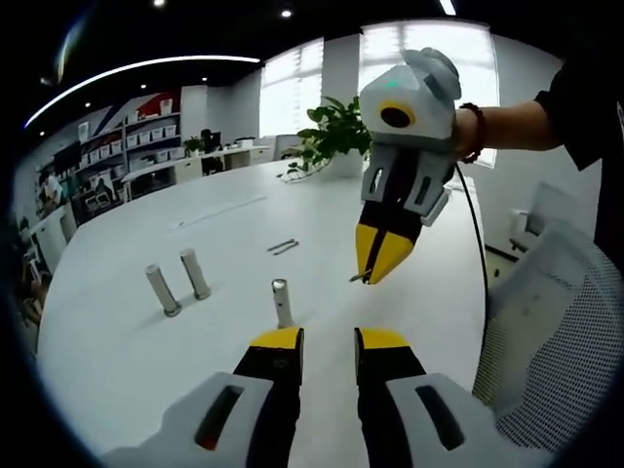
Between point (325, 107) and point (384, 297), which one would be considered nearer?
point (384, 297)

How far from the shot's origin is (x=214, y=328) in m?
0.184

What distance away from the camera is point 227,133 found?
4635 millimetres

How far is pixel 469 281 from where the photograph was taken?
10.29 inches

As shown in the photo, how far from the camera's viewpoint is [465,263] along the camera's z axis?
303 mm

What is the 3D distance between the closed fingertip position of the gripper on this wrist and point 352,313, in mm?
109

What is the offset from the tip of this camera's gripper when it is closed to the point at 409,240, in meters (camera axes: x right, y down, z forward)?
(0.060, -0.056, 0.032)

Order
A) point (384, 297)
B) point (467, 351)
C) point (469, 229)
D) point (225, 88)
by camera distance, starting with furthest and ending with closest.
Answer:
point (225, 88), point (469, 229), point (384, 297), point (467, 351)

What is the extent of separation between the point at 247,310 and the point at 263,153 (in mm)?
3421

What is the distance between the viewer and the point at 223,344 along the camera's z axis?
0.168 meters

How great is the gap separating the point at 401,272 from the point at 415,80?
0.249 m

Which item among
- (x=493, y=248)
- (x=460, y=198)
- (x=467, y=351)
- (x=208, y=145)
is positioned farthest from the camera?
(x=208, y=145)

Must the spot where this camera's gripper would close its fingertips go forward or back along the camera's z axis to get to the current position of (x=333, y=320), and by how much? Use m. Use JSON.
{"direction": "forward", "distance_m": 0.094}

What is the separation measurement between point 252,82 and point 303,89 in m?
1.806

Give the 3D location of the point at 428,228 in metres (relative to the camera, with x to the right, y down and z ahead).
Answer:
(0.236, -0.020, 0.430)

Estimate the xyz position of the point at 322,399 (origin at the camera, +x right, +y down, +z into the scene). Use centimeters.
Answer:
(-0.2, 13.1, 13.0)

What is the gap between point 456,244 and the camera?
368 mm

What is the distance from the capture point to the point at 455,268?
292 millimetres

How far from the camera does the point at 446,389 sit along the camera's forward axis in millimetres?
46

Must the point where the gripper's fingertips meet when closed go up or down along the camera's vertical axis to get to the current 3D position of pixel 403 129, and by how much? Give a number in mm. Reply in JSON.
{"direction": "up", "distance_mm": 139}

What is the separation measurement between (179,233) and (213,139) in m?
3.609

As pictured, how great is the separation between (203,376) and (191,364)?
0.020 metres

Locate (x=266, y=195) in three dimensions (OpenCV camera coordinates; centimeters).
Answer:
(-17.4, -12.6, 59.3)

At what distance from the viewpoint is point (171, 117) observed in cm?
326.3

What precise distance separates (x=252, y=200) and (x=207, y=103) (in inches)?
215.02

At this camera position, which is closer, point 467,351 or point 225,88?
point 467,351

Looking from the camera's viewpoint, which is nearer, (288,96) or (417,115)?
(417,115)
